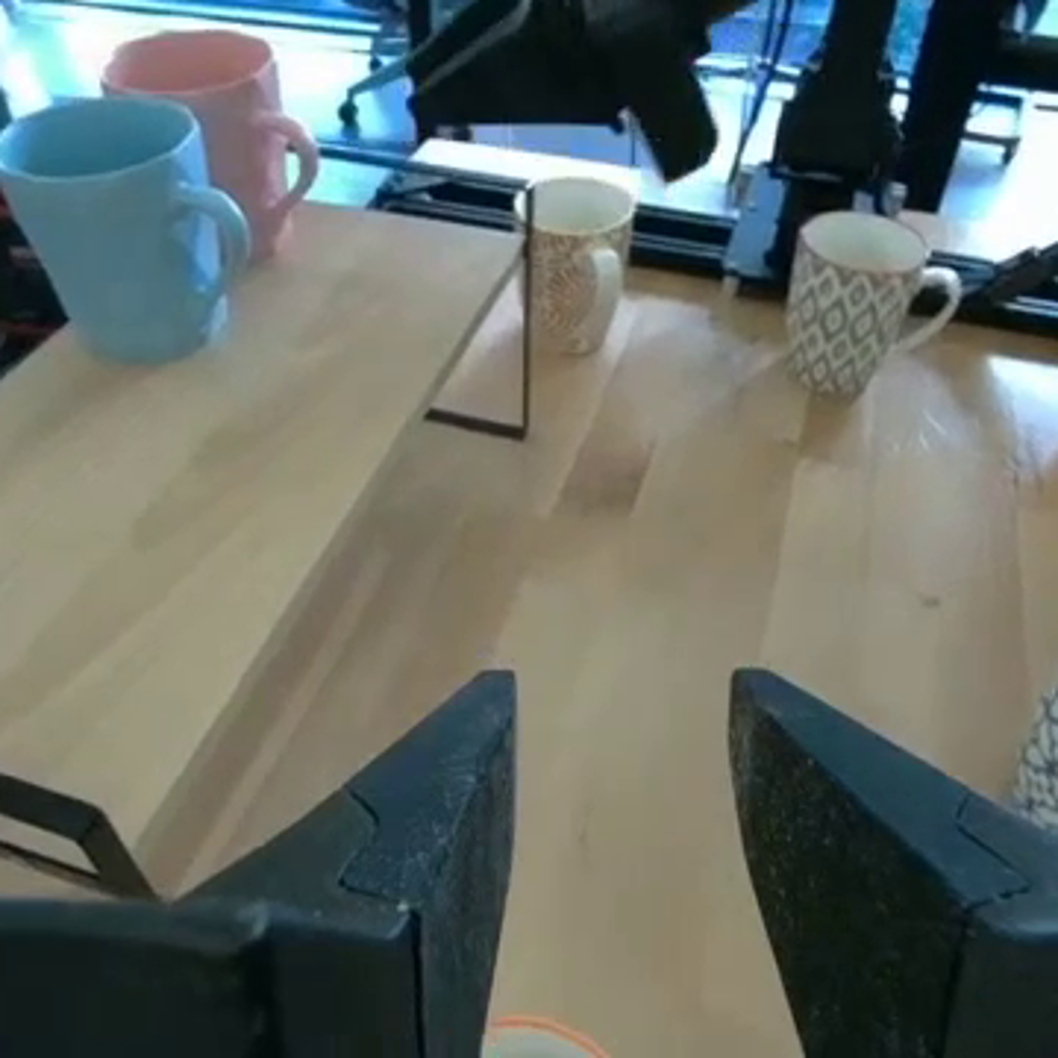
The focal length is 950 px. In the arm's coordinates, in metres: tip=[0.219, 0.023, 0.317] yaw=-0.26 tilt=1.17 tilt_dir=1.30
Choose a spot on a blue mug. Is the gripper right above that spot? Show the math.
Blue mug: pixel (83, 216)
Going straight down, the gripper lands: below the image
Gap right in the image ≈ -0.197 m
Gap up in the image ≈ 0.316 m
Image right, in the arm's axes = (cos(yaw), sin(yaw)) = (cos(-0.26), sin(-0.26)) = (0.966, -0.257)
Image up, in the arm's axes = (-sin(yaw), cos(yaw)) = (0.257, 0.966)
Move = gap right × image right + gap up × image up = -0.197 × (0.966, -0.257) + 0.316 × (0.257, 0.966) = (-0.109, 0.356) m
Goal = tip + move = (0.219, 0.023) + (-0.109, 0.356) = (0.110, 0.379) m
Length of the move = √((-0.109)² + 0.356²) = 0.372 m
Lined up (within 0.02 m)? 0.372 ≥ 0.02, so no
